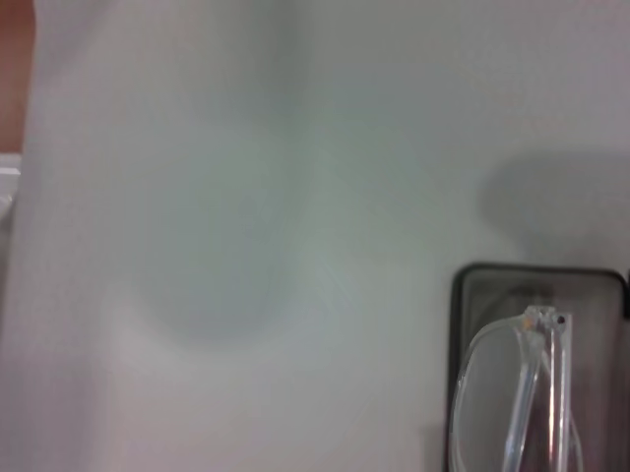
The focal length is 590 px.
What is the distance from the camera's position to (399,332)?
0.265 metres

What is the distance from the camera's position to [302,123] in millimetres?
269

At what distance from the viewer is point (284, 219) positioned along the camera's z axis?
0.870ft

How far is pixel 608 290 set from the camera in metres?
0.271

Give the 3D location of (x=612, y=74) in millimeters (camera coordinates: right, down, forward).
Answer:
(135, -76, 279)

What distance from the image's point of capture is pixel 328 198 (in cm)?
26.7

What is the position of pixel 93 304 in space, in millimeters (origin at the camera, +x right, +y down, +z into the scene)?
(-98, 29, 258)

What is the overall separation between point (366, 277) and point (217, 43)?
12.5 cm

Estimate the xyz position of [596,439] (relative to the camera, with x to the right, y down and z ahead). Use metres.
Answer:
(0.121, 0.089, 0.266)

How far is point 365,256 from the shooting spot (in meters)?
0.266

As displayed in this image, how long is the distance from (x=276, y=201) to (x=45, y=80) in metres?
0.113

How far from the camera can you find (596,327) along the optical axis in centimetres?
26.9

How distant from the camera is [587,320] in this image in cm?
26.9

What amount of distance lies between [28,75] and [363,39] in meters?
0.149

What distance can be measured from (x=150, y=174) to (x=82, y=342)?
7.8cm

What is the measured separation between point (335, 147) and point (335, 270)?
0.184 feet

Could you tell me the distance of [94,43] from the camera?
0.265 metres

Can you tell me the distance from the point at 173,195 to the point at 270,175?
0.043 meters
